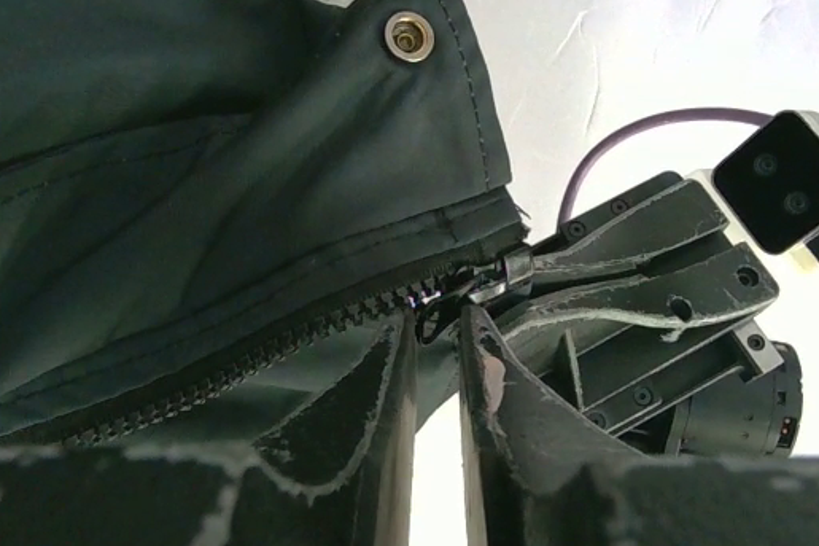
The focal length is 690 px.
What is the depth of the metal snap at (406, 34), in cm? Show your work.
Actual size ≈ 1.1 cm
Edge pixels: (390, 18), (427, 55)
Size in pixels = √((427 − 390)² + (55 − 18)²) = 52 px
Distance = focal length × actual size ÷ size in pixels = 690 × 1.1 ÷ 52 = 14.6 cm
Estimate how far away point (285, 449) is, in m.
0.076
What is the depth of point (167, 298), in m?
0.144
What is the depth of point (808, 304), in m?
0.617
